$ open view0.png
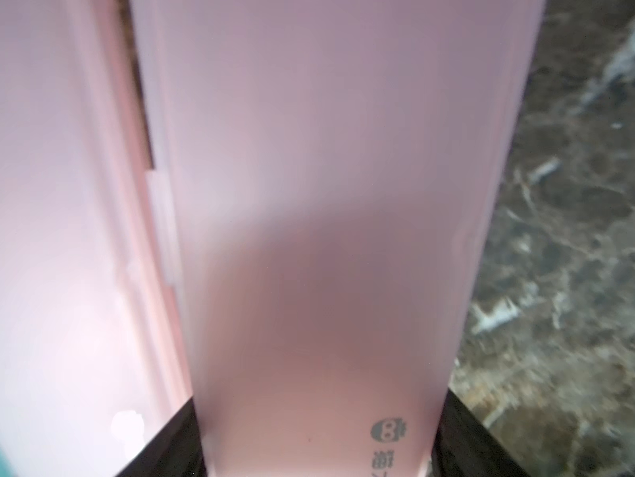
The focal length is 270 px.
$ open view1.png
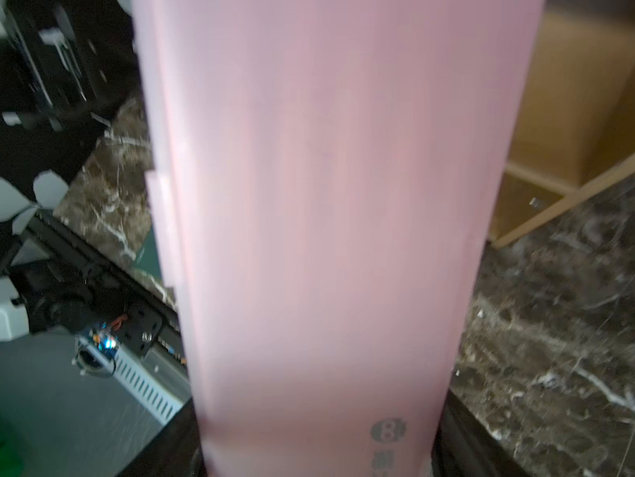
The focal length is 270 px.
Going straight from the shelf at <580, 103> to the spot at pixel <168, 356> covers 57.6 cm.
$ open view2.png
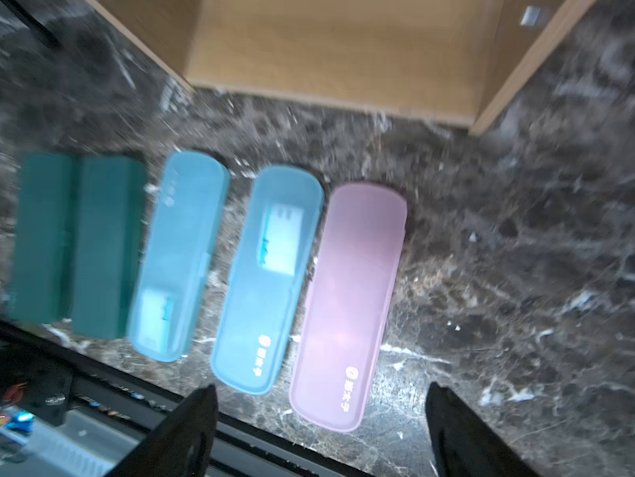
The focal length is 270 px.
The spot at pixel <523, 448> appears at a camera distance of 22.9 cm.
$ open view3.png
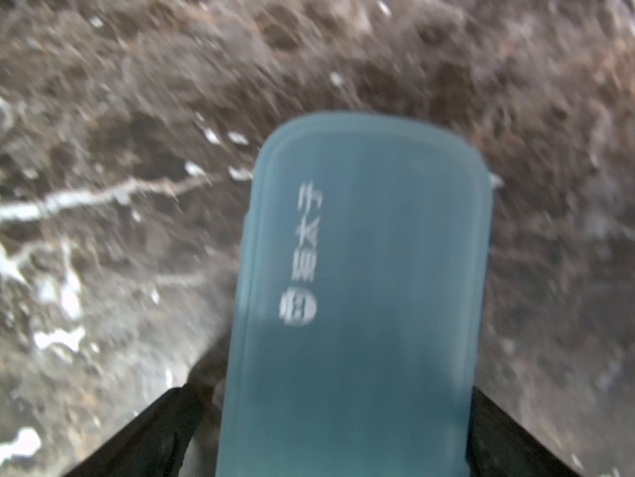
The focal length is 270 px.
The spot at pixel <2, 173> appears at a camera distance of 10.1 cm.
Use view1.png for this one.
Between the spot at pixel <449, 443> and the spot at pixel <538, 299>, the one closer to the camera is the spot at pixel <449, 443>.
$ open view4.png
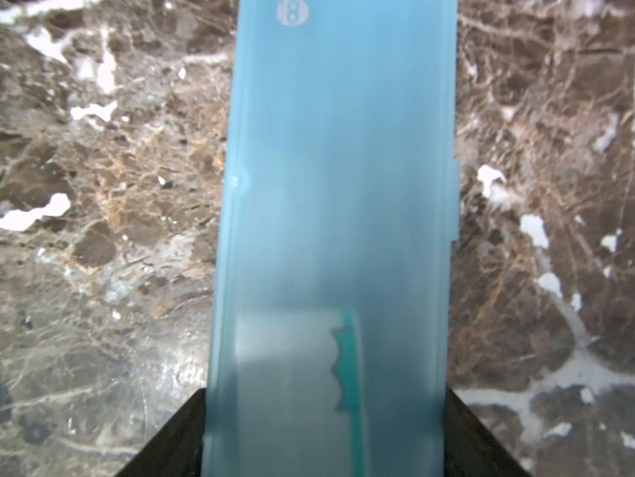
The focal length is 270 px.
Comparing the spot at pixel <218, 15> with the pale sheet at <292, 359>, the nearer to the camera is the pale sheet at <292, 359>.
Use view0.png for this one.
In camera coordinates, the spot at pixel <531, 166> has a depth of 9.3 cm.
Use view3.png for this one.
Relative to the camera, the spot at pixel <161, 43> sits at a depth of 9.8 cm.
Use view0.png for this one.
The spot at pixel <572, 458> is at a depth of 13.8 cm.
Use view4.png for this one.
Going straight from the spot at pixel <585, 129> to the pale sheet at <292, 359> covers 13.3 cm.
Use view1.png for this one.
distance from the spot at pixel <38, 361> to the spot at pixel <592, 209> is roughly 91.4 cm
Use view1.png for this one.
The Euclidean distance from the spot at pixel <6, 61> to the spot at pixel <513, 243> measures 54.7 cm.
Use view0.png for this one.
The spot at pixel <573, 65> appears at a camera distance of 8.3 cm.
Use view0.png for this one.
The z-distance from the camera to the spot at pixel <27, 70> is 7.9 cm.
